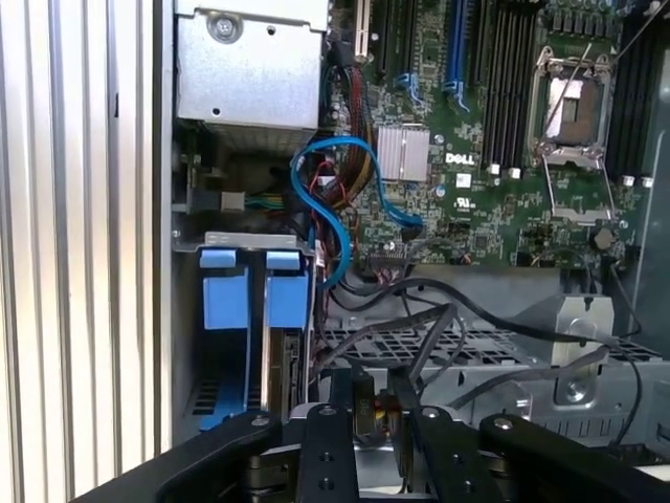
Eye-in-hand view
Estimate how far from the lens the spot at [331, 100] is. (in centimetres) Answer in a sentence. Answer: I'd estimate 30.9 centimetres.
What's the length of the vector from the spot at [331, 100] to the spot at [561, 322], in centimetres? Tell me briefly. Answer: Close to 23.8 centimetres.
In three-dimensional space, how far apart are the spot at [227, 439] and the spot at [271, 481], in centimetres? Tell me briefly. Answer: About 1.6 centimetres apart.
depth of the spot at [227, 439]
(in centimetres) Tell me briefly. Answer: Around 9.7 centimetres.
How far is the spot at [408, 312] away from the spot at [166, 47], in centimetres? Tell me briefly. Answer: 27.5 centimetres or so.
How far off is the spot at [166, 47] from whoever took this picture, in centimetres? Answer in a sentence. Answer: It's roughly 17.0 centimetres from the lens.
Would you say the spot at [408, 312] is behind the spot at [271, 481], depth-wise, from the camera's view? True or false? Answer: True
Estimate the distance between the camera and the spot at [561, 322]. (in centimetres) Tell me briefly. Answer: Around 30.5 centimetres.
